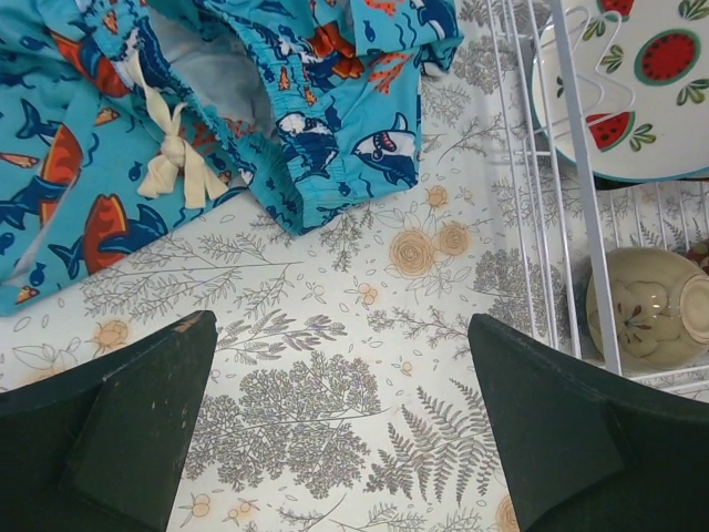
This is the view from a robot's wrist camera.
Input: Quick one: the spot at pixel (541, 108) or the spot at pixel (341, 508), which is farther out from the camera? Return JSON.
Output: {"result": "spot at pixel (541, 108)"}
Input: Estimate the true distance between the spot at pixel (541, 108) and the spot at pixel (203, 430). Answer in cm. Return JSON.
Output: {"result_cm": 40}
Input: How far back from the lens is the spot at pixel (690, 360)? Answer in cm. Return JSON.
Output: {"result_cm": 34}
